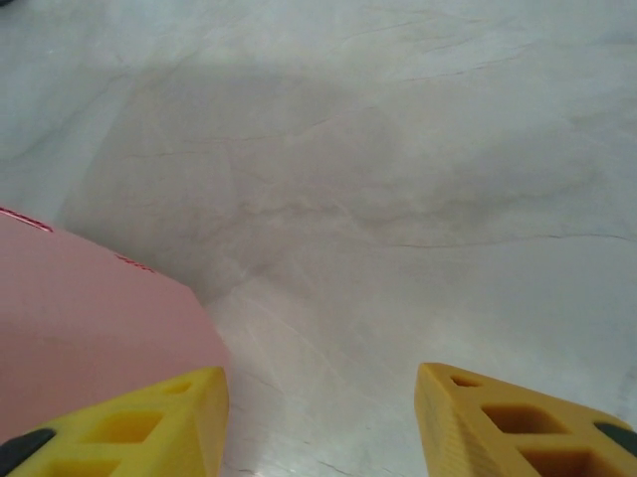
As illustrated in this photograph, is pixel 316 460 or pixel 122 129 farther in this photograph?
pixel 122 129

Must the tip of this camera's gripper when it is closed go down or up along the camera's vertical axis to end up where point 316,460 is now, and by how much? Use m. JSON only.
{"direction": "down", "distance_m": 0.059}

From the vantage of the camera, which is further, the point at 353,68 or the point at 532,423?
the point at 353,68

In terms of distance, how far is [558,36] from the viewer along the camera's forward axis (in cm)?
15.3

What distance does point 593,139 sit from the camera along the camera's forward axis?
0.14 metres

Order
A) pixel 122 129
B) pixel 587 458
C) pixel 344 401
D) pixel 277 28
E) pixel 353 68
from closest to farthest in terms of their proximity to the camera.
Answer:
pixel 587 458 → pixel 344 401 → pixel 353 68 → pixel 277 28 → pixel 122 129

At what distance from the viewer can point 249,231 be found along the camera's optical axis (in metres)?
0.20

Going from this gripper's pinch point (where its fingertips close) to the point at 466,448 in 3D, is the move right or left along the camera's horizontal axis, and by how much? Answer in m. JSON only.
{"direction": "right", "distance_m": 0.023}

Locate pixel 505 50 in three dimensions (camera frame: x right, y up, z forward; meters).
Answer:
(0.079, 0.079, 0.160)

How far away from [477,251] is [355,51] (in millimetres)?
112

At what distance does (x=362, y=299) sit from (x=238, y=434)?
88mm

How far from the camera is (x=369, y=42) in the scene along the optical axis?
187 mm

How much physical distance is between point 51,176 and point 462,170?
0.888 ft

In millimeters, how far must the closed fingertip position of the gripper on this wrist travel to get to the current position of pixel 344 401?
81

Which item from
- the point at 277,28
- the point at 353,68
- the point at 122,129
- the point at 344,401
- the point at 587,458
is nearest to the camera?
the point at 587,458

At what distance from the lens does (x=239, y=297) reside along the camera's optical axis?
0.19 meters

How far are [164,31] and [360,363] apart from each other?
0.23 m

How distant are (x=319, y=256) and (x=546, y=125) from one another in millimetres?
106

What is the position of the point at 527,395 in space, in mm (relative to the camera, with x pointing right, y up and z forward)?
(40, -29, 72)

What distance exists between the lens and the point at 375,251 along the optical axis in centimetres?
16.9

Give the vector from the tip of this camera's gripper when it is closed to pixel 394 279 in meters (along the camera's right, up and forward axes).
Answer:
(0.032, 0.018, 0.072)

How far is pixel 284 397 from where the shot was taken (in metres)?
0.18

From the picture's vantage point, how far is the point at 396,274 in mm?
164

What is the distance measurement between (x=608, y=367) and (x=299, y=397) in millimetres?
118

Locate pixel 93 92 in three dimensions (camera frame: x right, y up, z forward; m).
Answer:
(-0.153, 0.102, 0.268)

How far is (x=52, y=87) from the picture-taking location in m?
0.29

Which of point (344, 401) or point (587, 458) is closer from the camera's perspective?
point (587, 458)
